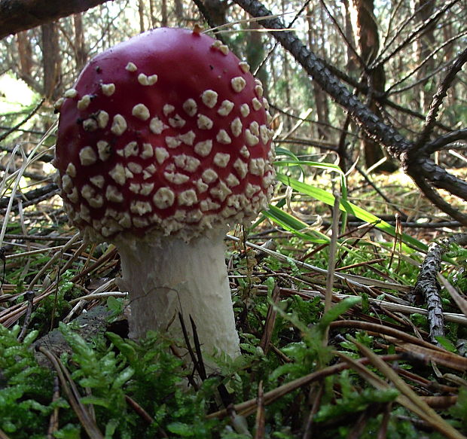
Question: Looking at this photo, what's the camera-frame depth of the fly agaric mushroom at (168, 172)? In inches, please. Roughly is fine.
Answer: The fly agaric mushroom at (168, 172) sits about 8 in away.

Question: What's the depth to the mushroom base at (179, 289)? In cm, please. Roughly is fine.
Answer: Somewhere near 22 cm.

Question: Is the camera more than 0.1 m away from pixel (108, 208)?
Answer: Yes

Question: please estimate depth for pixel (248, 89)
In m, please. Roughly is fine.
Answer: Maybe 0.22 m.

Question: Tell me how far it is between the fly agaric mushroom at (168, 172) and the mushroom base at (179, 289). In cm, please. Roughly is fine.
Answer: 4 cm or so.

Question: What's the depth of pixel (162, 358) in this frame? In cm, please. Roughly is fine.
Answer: It's roughly 21 cm from the lens.

